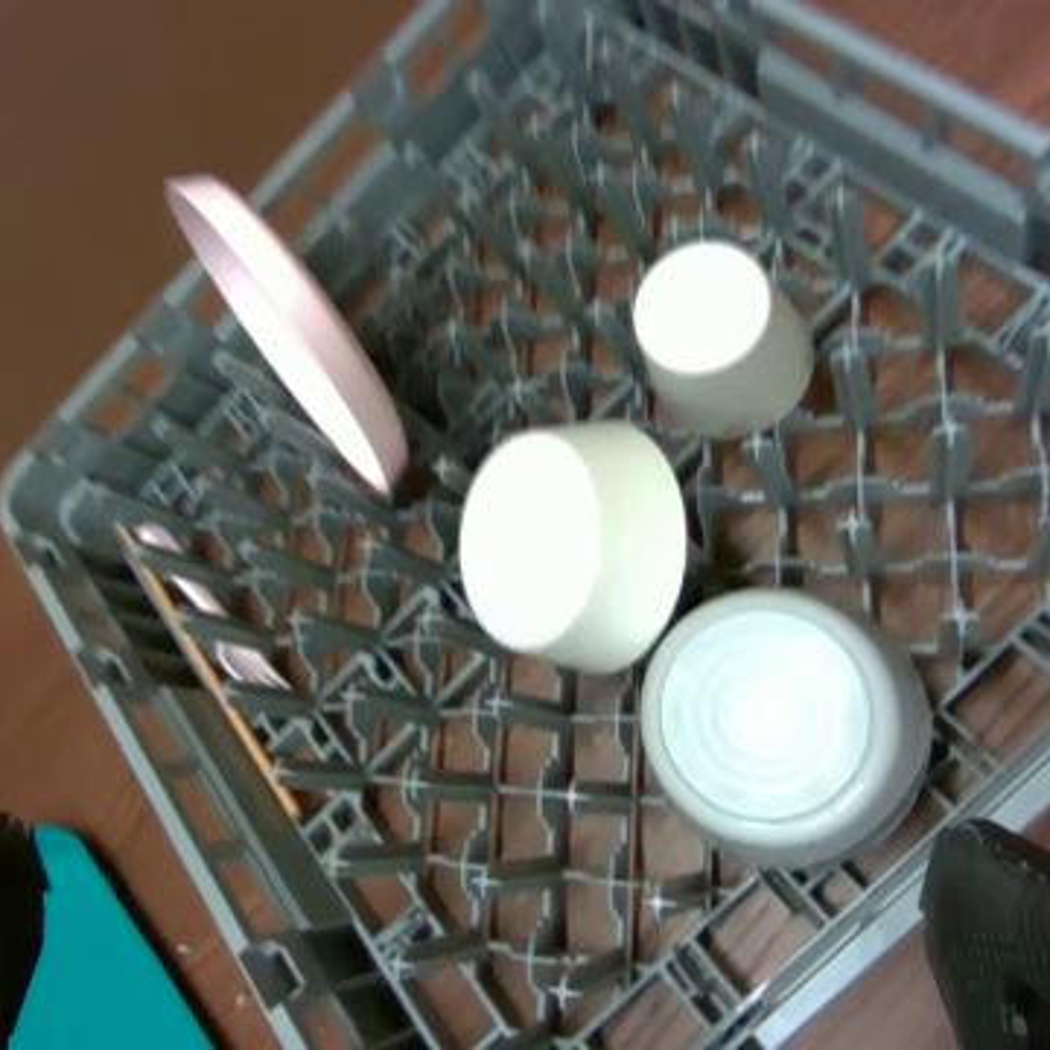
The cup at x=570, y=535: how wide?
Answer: 10.5 cm
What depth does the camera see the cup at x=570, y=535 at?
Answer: 39.6 cm
